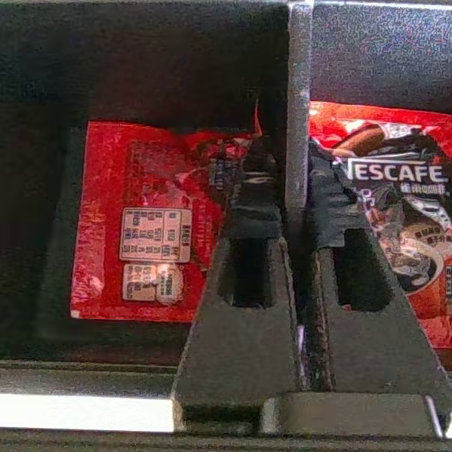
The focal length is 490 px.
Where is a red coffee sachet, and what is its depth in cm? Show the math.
Pixel: (133, 218)
Opposite edges: (149, 320), (169, 130)
Apparent size = √((169 − 149)² + (320 − 130)²) = 191 px
Real size ≈ 7.4 cm
Distance = focal length × real size / apparent size = 490 × 7.4 / 191 = 19.0 cm
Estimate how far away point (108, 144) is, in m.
0.193
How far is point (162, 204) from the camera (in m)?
0.191
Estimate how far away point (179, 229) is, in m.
0.189
